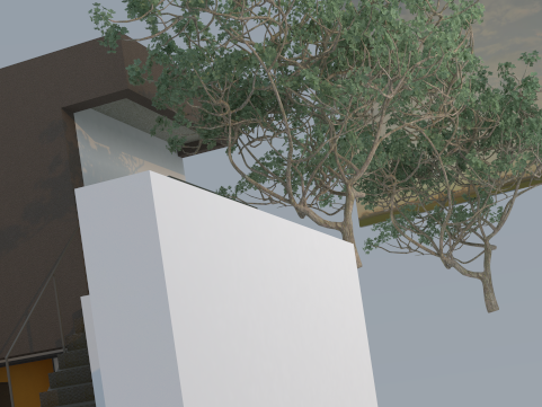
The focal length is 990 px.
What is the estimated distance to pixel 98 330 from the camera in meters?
5.60

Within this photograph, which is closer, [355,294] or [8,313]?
[355,294]

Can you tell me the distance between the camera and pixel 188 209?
6011mm

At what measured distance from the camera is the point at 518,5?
22934 millimetres

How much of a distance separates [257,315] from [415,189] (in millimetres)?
11194

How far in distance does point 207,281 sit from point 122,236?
683mm

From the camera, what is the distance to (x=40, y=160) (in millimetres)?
13167

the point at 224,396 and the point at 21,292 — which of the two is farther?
the point at 21,292

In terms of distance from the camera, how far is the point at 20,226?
1315cm

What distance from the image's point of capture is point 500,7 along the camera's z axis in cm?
2317

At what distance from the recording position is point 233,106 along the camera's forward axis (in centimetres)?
1192

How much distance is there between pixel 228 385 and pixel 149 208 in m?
1.22

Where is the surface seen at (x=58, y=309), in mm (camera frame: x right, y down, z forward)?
(-2569, 1261, 11919)

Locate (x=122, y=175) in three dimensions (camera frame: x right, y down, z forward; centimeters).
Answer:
(-211, -39, 1436)

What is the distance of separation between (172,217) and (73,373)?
19.7 ft

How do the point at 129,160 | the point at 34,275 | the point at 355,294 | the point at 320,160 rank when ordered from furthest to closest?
the point at 129,160
the point at 34,275
the point at 320,160
the point at 355,294

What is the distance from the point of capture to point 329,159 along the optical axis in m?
13.2

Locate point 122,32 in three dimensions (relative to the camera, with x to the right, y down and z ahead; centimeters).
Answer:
(-140, -158, 974)

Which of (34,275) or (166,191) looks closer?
(166,191)

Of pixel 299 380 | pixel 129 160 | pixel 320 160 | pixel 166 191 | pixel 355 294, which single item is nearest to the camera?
pixel 166 191

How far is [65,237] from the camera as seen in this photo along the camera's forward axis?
1290 cm

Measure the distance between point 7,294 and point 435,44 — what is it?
247 inches

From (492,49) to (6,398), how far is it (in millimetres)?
13687
